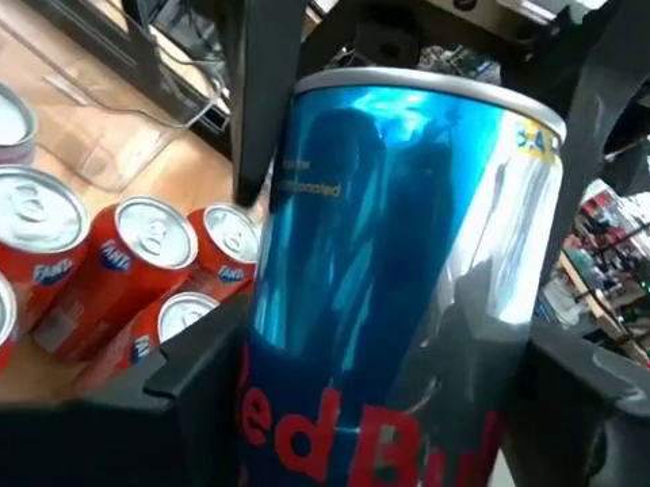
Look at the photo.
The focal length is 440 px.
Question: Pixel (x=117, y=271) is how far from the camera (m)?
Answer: 0.245

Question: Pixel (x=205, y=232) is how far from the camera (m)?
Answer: 0.301

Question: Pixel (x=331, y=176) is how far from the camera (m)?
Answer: 0.072

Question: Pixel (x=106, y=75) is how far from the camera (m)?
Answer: 0.545

